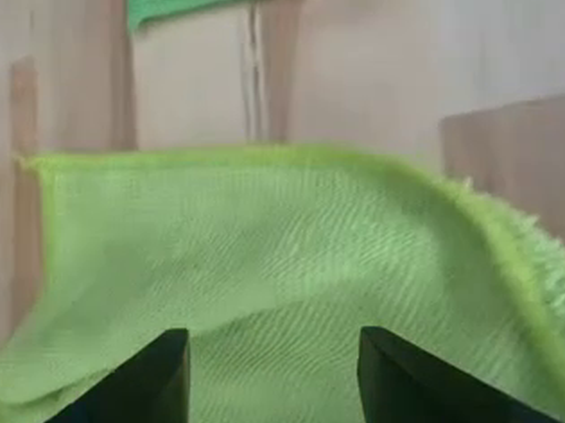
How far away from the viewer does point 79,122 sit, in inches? 7.4 in
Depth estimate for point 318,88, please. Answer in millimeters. 153 mm
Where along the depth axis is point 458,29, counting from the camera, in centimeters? 14.0 cm
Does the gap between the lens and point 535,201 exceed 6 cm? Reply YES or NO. YES
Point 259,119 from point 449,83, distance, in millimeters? 49 mm
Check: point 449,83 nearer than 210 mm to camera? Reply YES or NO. YES
